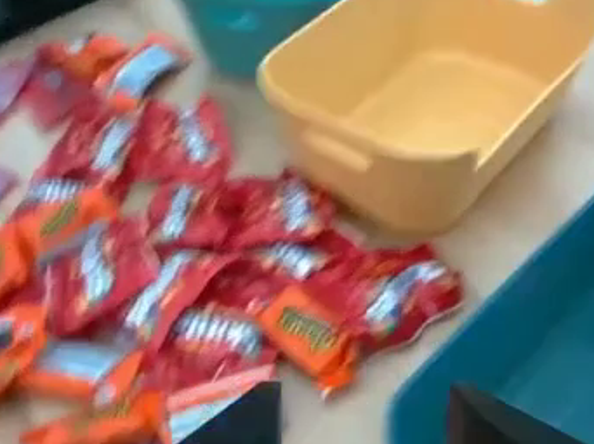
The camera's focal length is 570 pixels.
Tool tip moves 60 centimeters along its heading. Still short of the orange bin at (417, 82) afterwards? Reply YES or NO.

NO.

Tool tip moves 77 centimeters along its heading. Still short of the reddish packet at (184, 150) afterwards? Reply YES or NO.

NO.

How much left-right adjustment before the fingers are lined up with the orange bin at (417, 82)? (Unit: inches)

Right by 2.7 inches.

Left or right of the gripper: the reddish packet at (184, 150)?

Left.

